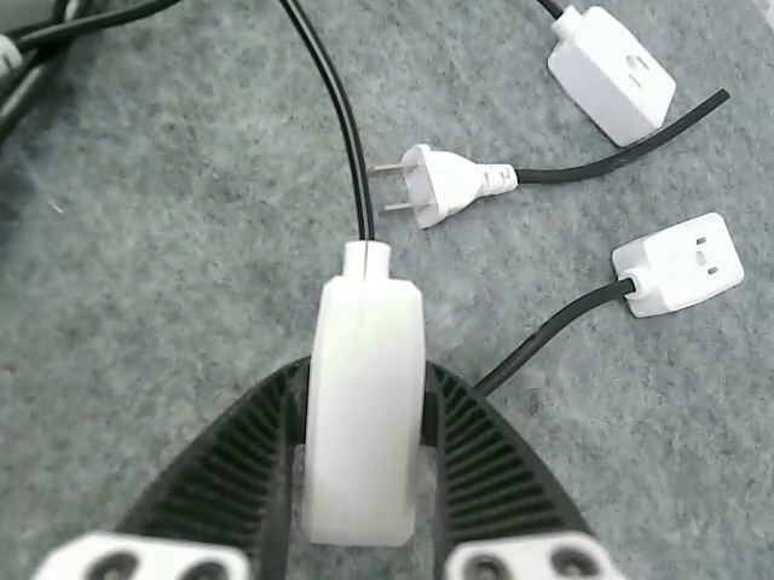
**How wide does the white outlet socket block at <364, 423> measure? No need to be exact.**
Approx. 1 inch

